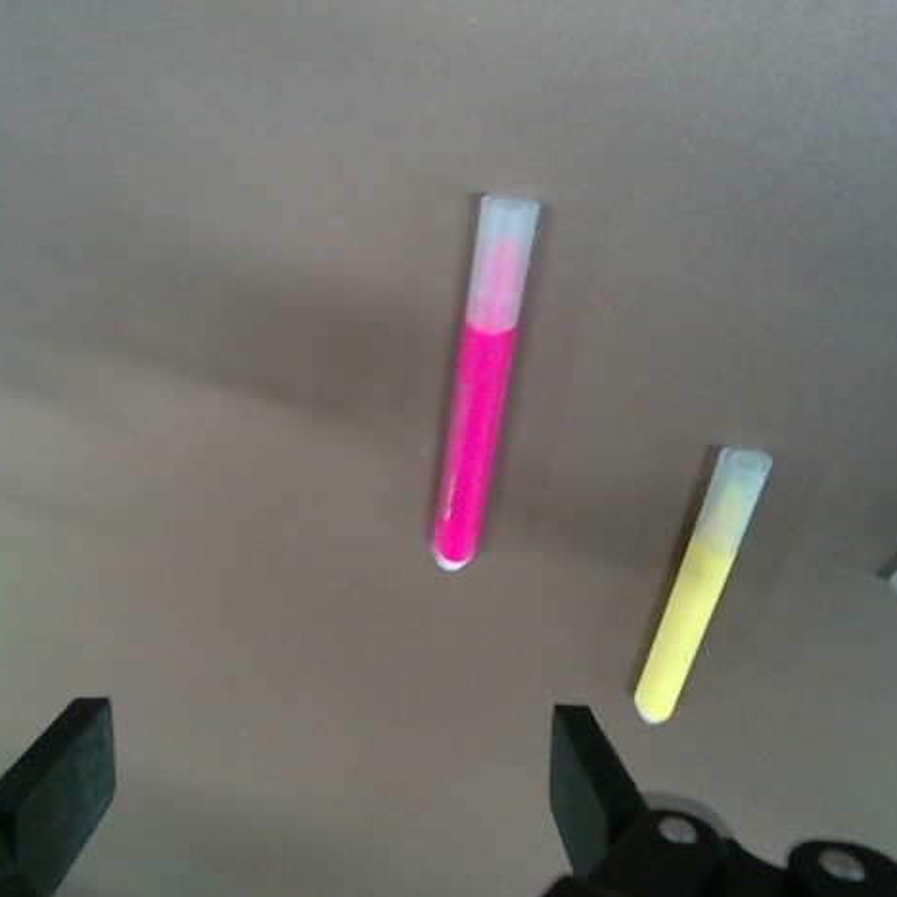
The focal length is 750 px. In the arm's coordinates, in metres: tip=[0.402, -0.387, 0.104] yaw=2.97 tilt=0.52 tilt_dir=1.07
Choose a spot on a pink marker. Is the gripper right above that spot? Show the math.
Pink marker: at (508, 219)
Where the gripper would land: (408, 462)
Error right in the image ≈ 0.028 m
Error up in the image ≈ 0.088 m
Image right, in the arm's axes = (cos(yaw), sin(yaw)) = (cos(2.97), sin(2.97)) = (-0.985, 0.171)
Image up, in the arm's axes = (-sin(yaw), cos(yaw)) = (-0.171, -0.985)
Move = error right * image right + error up * image up = 0.028 * (-0.985, 0.171) + 0.088 * (-0.171, -0.985) = (-0.043, -0.082) m
Goal = tip + move = (0.402, -0.387) + (-0.043, -0.082) = (0.359, -0.469) m
Length of the move = sqrt((-0.043)^2 + (-0.082)^2) = 0.093 m
Lined up (within 0.02 m)? 0.093 >= 0.02, so no
